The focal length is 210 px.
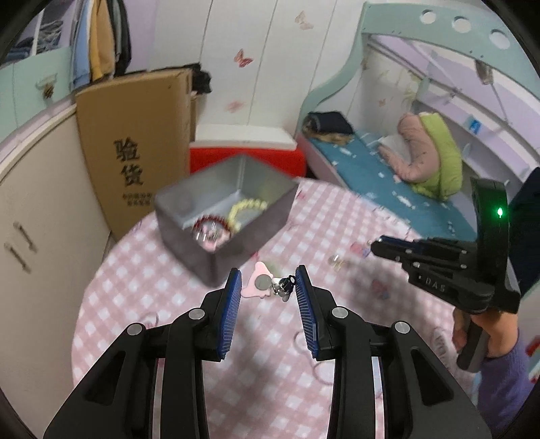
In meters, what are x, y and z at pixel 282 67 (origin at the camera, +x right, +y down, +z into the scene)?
(0.114, -1.085, 1.136)

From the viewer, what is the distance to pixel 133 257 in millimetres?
207

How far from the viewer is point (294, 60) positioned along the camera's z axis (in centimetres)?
110.7

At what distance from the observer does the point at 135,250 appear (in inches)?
8.44

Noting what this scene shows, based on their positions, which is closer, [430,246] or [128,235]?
[430,246]

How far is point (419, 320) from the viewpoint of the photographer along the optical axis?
208 mm

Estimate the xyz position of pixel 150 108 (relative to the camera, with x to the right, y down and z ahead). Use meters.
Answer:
(-0.404, -0.402, 0.559)

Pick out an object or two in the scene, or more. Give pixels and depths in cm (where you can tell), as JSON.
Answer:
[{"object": "cardboard box", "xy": [134, 142], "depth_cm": 63.3}, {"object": "small clasp", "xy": [266, 287], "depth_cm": 12.5}, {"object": "pale yellow bead bracelet", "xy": [244, 205]}, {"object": "red bead bracelet", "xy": [212, 224]}, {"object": "pink checked cloth", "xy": [141, 280], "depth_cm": 19.2}]

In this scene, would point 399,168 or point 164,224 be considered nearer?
point 164,224

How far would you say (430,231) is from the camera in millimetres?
890

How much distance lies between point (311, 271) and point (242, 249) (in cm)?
9.2

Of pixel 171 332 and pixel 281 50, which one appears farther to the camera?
pixel 281 50

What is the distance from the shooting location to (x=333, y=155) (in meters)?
1.21

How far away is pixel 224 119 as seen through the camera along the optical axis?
1.35 m

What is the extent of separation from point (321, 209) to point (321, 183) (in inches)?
3.10

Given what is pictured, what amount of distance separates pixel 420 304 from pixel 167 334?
31.7 cm

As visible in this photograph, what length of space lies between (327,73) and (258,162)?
1.48 m

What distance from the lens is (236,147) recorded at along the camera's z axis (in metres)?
1.18
